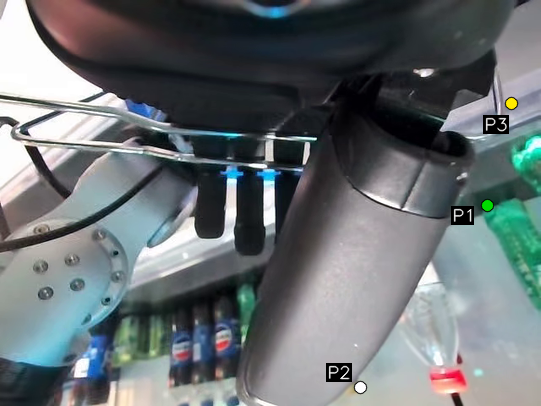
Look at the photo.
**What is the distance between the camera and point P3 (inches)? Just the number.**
11.4

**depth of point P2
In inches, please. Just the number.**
19.7

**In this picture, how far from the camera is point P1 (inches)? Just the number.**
18.5

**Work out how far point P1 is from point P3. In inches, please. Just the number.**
9.4

